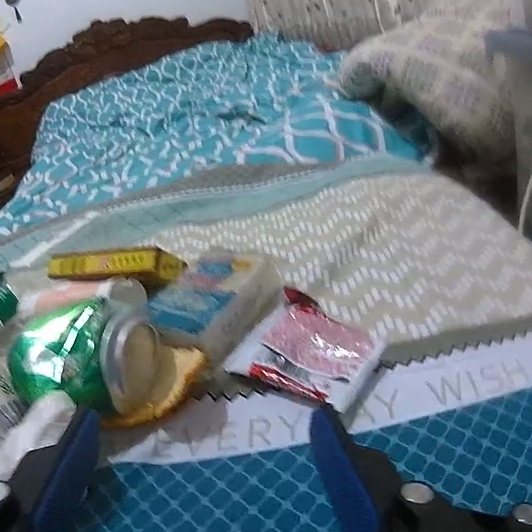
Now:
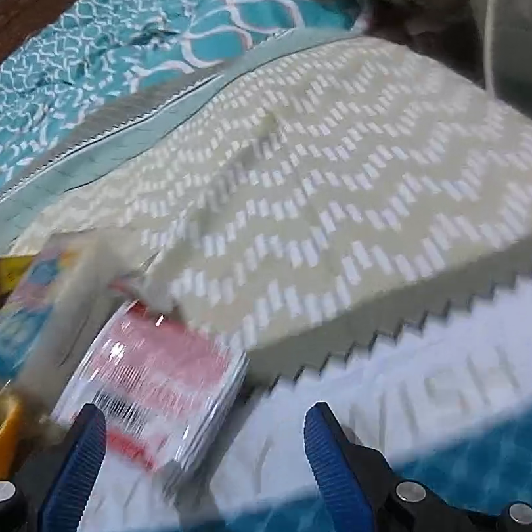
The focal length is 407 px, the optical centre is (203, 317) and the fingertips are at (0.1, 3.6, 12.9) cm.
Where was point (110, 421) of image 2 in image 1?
[280, 373]
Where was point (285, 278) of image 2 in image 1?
[394, 313]
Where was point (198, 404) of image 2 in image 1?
[352, 367]
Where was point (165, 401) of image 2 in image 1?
[324, 365]
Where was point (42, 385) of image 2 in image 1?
[212, 345]
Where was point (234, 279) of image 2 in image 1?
[359, 309]
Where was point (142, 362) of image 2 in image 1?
[305, 340]
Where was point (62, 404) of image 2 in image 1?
[232, 360]
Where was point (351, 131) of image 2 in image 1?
[430, 239]
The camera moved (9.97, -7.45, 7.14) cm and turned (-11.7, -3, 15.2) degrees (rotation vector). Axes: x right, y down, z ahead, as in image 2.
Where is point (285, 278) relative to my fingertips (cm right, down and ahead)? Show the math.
In image 1: (394, 313)
Lens distortion: too large to triangulate
Depth by eye ≈ 17.5 cm
Right of the camera = (x - centre x) × depth / focal length = (285 - 203) × 17.5 / 407 = 3.5 cm
Down from the camera = (y - centre y) × depth / focal length = (278 - 317) × 17.5 / 407 = -1.7 cm
Offset = (right, down, depth) - fingertips = (3.5, -1.7, 17.5) - (0.1, 3.6, 12.9) = (3.4, -5.3, 4.6) cm
Between the fingers? no
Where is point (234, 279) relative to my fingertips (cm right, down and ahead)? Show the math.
In image 1: (359, 309)
Lens distortion: too large to triangulate
Depth by eye ≈ 19.2 cm
Right of the camera = (x - centre x) × depth / focal length = (234 - 203) × 19.2 / 407 = 1.5 cm
Down from the camera = (y - centre y) × depth / focal length = (279 - 317) × 19.2 / 407 = -1.8 cm
Offset = (right, down, depth) - fingertips = (1.5, -1.8, 19.2) - (0.1, 3.6, 12.9) = (1.4, -5.4, 6.3) cm
Between the fingers? no
